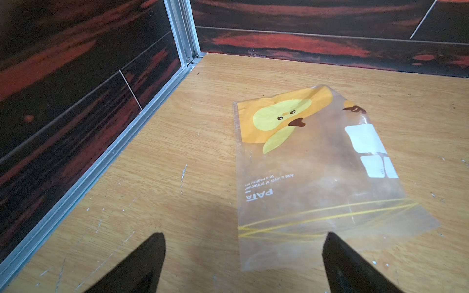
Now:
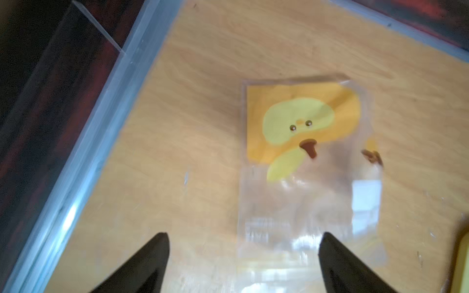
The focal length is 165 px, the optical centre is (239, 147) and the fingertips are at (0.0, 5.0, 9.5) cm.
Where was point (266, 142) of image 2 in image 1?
[259, 130]
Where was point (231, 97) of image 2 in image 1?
[225, 112]
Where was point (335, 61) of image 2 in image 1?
[303, 84]
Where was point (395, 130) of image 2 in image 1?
[375, 115]
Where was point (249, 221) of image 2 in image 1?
[249, 185]
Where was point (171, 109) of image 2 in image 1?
[174, 125]
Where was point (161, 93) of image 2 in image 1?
[167, 117]
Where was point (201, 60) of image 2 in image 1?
[201, 96]
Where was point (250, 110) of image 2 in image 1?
[242, 114]
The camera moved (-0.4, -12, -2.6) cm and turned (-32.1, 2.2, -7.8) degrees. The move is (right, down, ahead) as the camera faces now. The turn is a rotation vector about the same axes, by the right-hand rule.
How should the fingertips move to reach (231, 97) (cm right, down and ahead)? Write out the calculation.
Same point in image 1: (225, 112)
Lens distortion: small
Without the rotation = (225, 112) rotated by (32.1, -2.2, 7.8) degrees = (227, -16)
Disparity in y = -16 - 97 = -113 px
Pixels from centre = -16 - 147 = -163 px
Depth = (focal length * move down - pixels from centre * move ahead) / disparity = (165 * (-12) - (-163) * (-2.6)) / (-113) = (-1980 - 423.8) / (-113) = -2403.8 / (-113) = 21.3 cm
Right of the camera ≈ -1.0 cm
Down from the camera ≈ -6.1 cm
Offset = (right, down, depth) - fingertips = (-1.0, -6.1, 21.3) - (0.0, 5.0, 9.5) = (-1.0, -11.1, 11.8) cm
Between the fingers? no
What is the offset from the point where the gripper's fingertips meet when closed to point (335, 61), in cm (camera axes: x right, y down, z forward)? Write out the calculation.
Same point in image 1: (303, 84)
Lens distortion: small
Without the rotation = (303, 84) rotated by (32.1, -2.2, 7.8) degrees = (346, -50)
Disparity in y = -50 - 61 = -111 px
Pixels from centre = -50 - 147 = -197 px
Depth = (focal length * move down - pixels from centre * move ahead) / disparity = (165 * (-12) - (-197) * (-2.6)) / (-111) = (-1980 - 512.2) / (-111) = -2492.2 / (-111) = 22.5 cm
Right of the camera ≈ 13.2 cm
Down from the camera ≈ -11.1 cm
Offset = (right, down, depth) - fingertips = (13.2, -11.1, 22.5) - (0.0, 5.0, 9.5) = (13.2, -16.1, 13.0) cm
Between the fingers? no
